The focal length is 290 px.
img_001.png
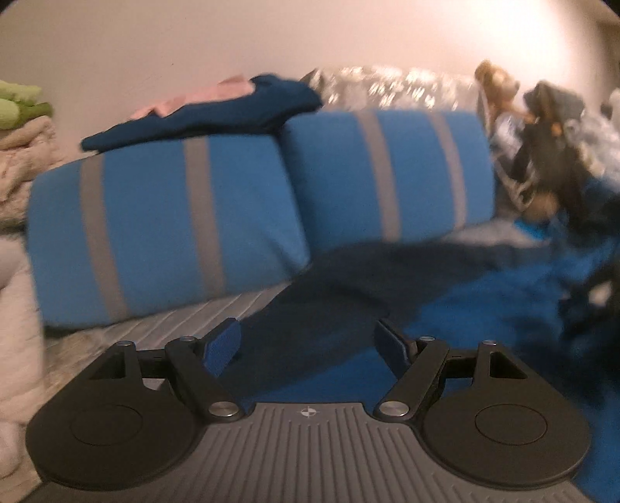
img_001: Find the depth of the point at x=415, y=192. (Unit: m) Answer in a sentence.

The distance from the camera to the point at x=415, y=192 is 0.573 m.

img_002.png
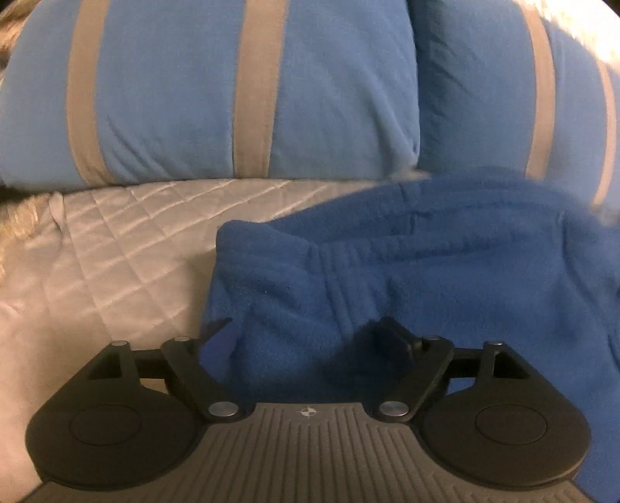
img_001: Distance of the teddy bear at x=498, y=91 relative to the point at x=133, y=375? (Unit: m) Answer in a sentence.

In the real scene, the point at x=133, y=375 and the teddy bear at x=498, y=91 are separated by 1.168 m, point to point.

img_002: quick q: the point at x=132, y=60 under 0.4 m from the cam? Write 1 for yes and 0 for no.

1

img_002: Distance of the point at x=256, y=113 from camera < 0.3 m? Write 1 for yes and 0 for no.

1

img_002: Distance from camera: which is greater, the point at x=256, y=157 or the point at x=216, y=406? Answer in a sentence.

When the point at x=256, y=157 and the point at x=216, y=406 are compared by camera distance, the farther is the point at x=256, y=157.

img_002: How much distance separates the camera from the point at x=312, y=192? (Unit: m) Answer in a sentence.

The estimated depth of the point at x=312, y=192 from the camera is 0.307 m.

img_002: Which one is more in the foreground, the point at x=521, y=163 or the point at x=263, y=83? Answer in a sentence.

The point at x=521, y=163 and the point at x=263, y=83 differ in depth, and the closer of them is the point at x=263, y=83.

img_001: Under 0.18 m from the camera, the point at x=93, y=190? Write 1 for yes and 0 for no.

0

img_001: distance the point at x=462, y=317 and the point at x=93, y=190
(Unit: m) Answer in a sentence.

A string stretched from the point at x=462, y=317 to the point at x=93, y=190 would measure 0.622 m.

